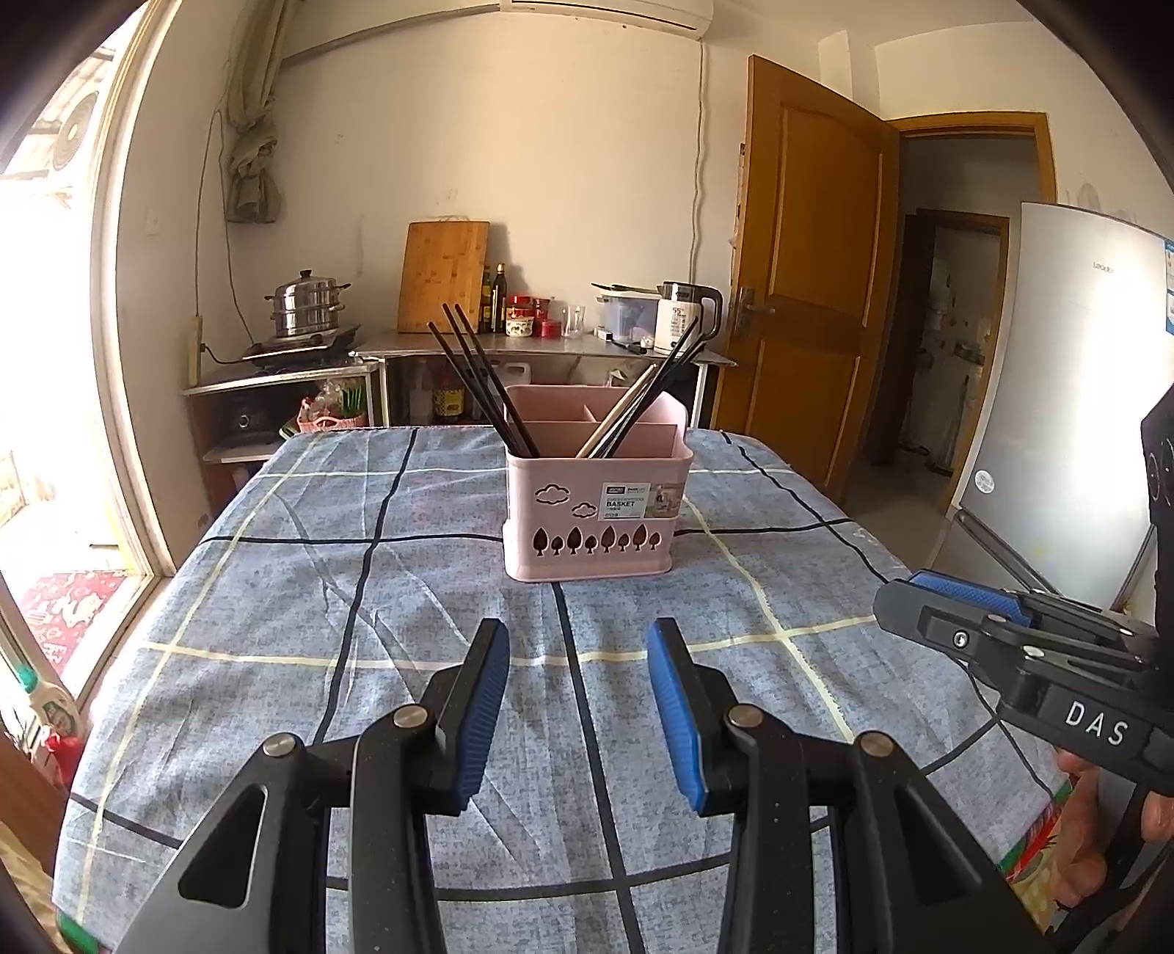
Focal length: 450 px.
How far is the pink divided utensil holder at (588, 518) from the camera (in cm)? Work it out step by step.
Physical size ~ 14.2 cm
Edge pixels: (507, 482), (684, 487)
Size in the image = sqrt((684 - 507)**2 + (487 - 482)**2) = 177 px
Depth = focal length * physical size / size in the image = 450 * 14.2 / 177 = 36.1 cm
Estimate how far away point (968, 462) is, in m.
2.031
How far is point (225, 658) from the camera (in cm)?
24.7
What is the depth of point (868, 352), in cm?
155.4
